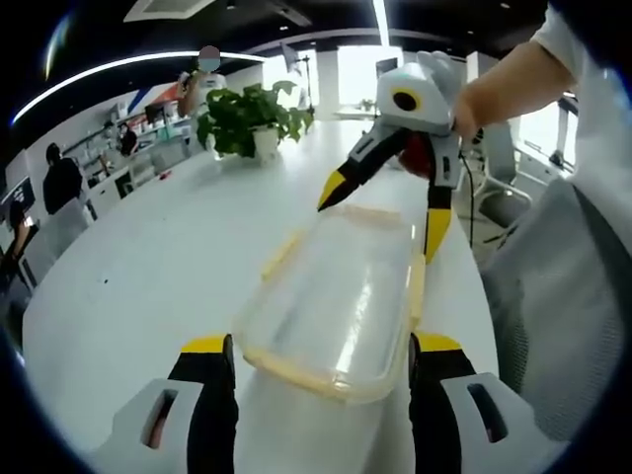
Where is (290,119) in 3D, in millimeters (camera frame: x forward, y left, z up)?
(588, 97, 372)

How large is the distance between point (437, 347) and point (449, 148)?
0.572 feet

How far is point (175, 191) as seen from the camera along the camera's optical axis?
0.542m

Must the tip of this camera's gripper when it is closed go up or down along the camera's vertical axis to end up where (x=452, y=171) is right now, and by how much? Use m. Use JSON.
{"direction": "up", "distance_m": 0.111}

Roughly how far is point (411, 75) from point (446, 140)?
0.240 feet

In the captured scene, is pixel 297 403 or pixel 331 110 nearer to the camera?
pixel 297 403

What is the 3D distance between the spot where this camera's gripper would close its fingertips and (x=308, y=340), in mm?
39

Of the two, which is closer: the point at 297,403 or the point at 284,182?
the point at 297,403

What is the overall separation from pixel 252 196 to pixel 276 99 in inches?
13.61

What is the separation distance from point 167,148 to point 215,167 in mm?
2259

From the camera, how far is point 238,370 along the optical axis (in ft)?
0.494

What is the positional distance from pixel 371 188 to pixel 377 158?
0.752 ft

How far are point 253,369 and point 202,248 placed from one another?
0.217 m

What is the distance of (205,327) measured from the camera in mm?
186

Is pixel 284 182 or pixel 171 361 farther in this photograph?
pixel 284 182

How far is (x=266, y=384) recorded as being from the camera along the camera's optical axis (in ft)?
0.467

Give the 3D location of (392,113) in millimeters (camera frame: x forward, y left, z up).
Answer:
(173, -70, 123)

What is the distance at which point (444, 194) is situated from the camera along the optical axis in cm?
16.0

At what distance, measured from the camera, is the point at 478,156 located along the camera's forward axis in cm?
264.3

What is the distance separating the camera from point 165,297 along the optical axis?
21.5cm

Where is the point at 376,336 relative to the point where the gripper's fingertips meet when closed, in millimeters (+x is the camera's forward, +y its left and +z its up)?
(29, -48, -30)

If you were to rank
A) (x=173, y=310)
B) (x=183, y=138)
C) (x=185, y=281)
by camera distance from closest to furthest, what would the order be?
(x=173, y=310)
(x=185, y=281)
(x=183, y=138)

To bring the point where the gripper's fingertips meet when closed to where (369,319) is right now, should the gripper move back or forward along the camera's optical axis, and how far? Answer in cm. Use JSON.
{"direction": "forward", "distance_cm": 4.5}

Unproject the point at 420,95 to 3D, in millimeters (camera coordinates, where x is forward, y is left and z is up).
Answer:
(134, -84, 121)

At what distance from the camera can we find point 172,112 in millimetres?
2656

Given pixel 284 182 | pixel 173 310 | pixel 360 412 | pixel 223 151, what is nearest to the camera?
pixel 360 412

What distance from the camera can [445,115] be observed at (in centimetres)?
13.8
